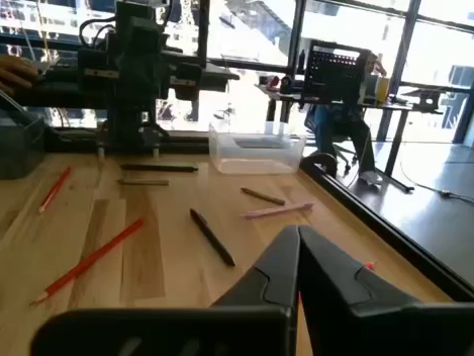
To approach the pink pencil at pixel 271,211 from the side facing the black pen at pixel 197,217, do I come in from the left or right, in the camera view?
=> left
If the image is given a quarter turn counterclockwise, would the pink pencil at pixel 271,211 end up above or below the black pen at pixel 197,217?
=> above
